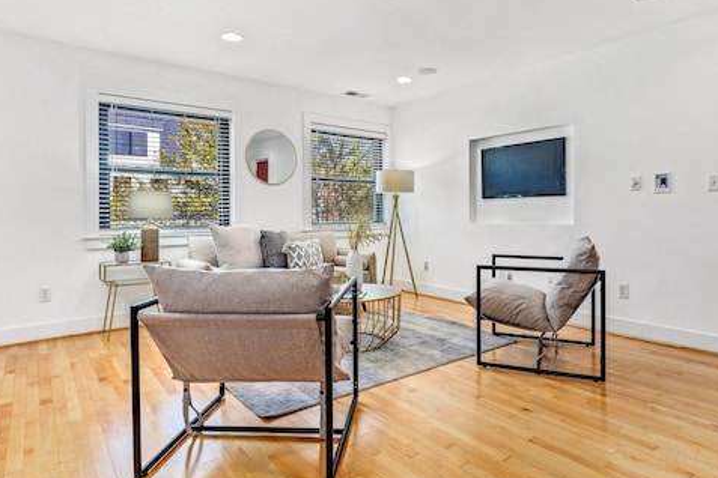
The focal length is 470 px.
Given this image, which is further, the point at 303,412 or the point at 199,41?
the point at 199,41

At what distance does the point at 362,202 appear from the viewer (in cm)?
582

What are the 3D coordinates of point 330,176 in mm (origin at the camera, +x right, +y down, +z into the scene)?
(-327, -748, 5529)

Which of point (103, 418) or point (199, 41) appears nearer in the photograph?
point (103, 418)

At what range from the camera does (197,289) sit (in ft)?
5.84

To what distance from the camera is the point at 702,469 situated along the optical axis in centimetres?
177

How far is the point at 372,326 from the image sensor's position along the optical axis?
3.88 meters

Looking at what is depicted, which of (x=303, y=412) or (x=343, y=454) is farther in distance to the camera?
(x=303, y=412)

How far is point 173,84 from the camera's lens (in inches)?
173

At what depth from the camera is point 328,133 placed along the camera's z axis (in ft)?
18.0

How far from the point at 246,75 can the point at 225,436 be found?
11.8ft

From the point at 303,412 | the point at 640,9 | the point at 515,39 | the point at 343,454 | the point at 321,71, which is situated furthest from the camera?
the point at 321,71

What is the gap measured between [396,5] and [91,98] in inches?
106

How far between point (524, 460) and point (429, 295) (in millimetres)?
3582

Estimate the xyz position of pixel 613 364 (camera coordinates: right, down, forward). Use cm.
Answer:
(166, 81, 298)

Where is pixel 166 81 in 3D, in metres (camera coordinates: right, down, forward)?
(-1.76, -1.45, 4.34)

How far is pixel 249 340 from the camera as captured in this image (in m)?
1.82

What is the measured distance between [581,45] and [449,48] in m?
1.09

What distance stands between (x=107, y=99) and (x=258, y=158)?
1420mm

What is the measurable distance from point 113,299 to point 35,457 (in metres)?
2.31

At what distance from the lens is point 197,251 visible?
4273mm

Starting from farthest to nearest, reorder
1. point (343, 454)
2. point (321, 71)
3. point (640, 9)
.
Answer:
point (321, 71)
point (640, 9)
point (343, 454)

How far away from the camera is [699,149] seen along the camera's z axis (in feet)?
10.2
